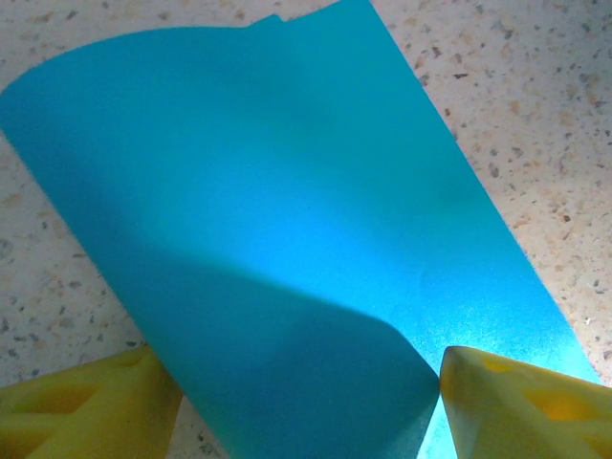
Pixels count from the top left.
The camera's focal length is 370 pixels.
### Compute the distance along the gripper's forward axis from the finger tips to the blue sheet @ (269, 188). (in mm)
18 mm

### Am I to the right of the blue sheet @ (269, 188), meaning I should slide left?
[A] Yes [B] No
A

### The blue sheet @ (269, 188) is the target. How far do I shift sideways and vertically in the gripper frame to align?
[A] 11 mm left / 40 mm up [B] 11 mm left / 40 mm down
A

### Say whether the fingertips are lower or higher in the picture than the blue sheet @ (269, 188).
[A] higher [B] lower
B

